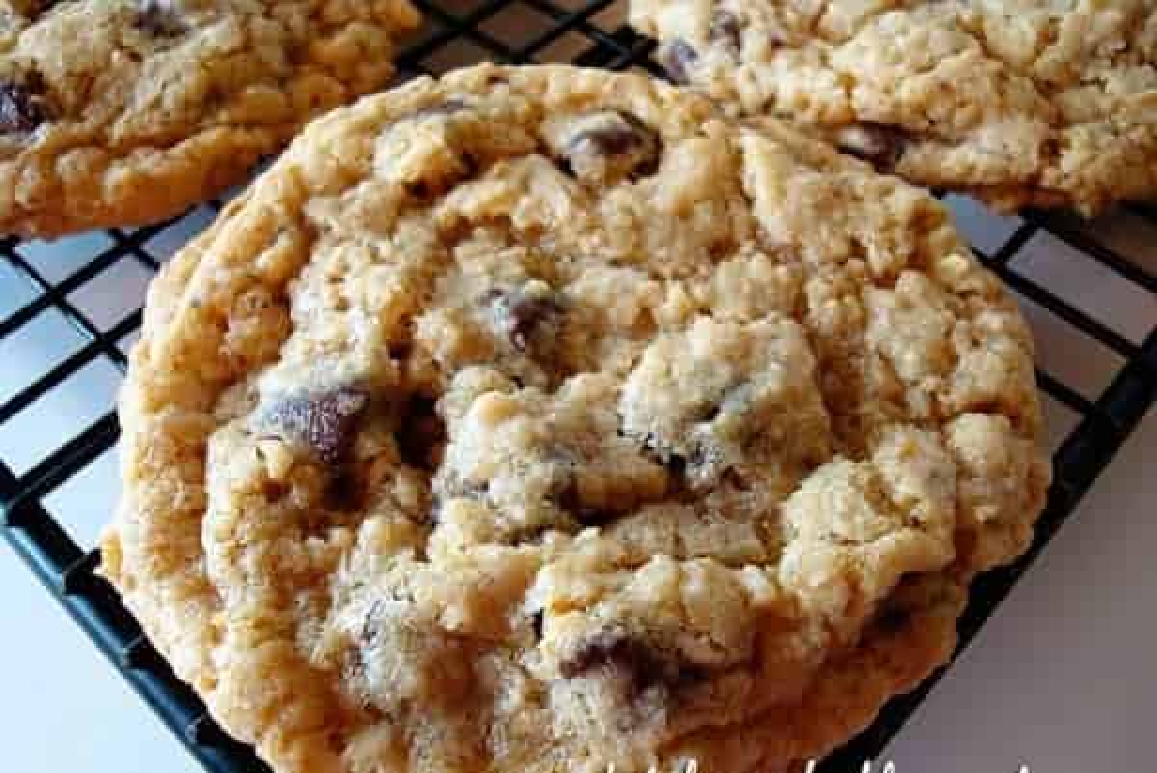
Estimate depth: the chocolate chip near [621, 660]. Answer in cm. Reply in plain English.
It's 18.8 centimetres away.
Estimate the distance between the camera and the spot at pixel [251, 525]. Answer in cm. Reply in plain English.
20.2 centimetres or so.
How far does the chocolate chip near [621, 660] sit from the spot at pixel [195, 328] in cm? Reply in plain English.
That's roughly 6.3 centimetres.
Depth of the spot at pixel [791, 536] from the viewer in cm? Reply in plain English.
About 20.1 centimetres from the camera.
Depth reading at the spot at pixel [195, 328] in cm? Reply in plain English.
Its depth is about 21.8 centimetres.
